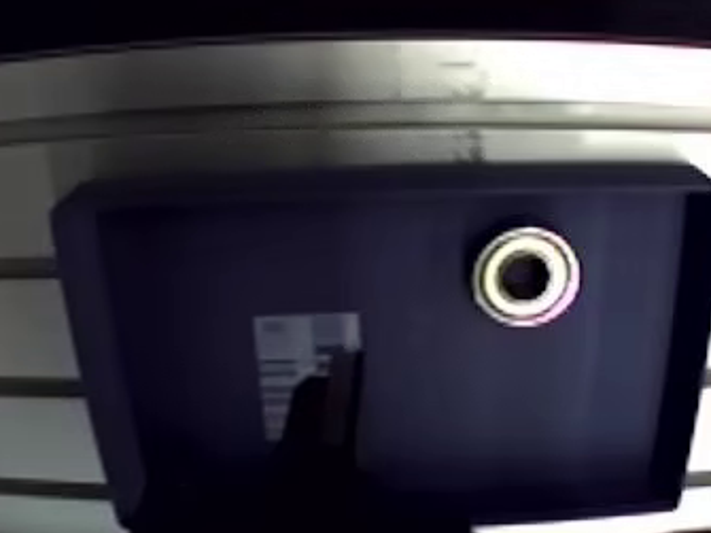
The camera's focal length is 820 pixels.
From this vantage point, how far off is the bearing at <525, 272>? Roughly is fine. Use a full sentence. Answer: The bearing at <525, 272> is at a depth of 266mm.
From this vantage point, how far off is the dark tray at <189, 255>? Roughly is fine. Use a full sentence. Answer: The dark tray at <189, 255> is at a depth of 270mm.
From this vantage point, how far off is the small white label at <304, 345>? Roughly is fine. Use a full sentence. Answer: The small white label at <304, 345> is at a depth of 280mm.
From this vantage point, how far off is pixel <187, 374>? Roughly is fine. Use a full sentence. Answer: Pixel <187, 374> is at a depth of 287mm.
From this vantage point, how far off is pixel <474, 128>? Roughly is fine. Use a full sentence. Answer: Pixel <474, 128> is at a depth of 258mm.
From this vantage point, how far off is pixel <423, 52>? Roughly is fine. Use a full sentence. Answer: Pixel <423, 52> is at a depth of 248mm.
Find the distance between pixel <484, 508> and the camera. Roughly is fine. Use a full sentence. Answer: From the look of it, pixel <484, 508> is 295mm from the camera.
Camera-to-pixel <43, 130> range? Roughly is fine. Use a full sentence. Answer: Looking through the camera, pixel <43, 130> is about 265mm away.
